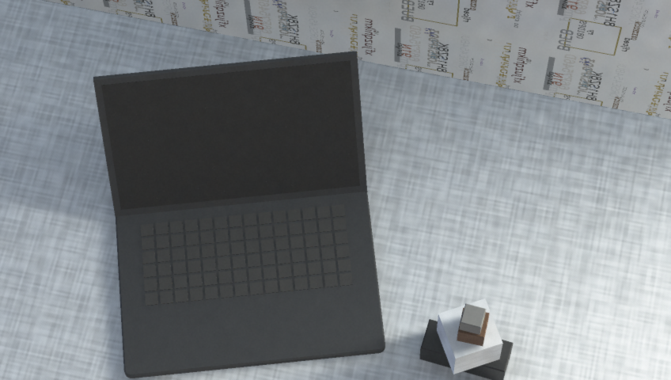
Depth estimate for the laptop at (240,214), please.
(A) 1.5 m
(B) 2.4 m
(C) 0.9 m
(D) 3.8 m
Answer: (B)
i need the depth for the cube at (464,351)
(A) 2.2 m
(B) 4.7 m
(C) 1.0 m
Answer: (A)
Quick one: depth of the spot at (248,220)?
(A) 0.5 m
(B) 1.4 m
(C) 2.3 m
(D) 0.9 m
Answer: (C)
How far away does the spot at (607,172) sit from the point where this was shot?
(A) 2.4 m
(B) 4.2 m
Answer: (A)
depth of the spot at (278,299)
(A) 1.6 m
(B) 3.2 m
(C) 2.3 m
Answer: (C)
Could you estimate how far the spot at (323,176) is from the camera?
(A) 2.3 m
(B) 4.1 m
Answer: (A)
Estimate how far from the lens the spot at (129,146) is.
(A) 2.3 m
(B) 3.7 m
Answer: (A)
